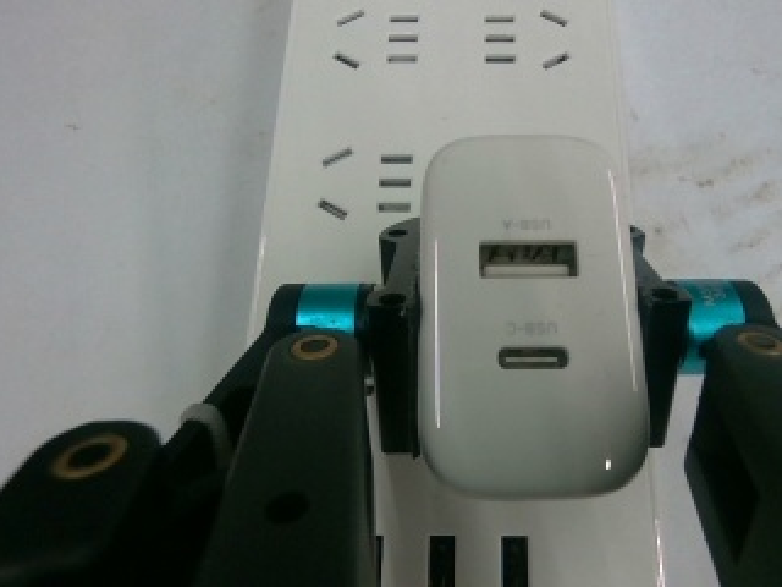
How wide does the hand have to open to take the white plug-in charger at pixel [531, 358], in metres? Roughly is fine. 0.03 m
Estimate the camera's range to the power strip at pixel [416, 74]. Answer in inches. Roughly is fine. 5 in
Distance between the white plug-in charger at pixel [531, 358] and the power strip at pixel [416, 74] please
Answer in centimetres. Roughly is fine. 9 cm
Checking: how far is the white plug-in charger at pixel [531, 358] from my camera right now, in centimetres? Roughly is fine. 8 cm
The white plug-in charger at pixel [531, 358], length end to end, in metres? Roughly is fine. 0.06 m
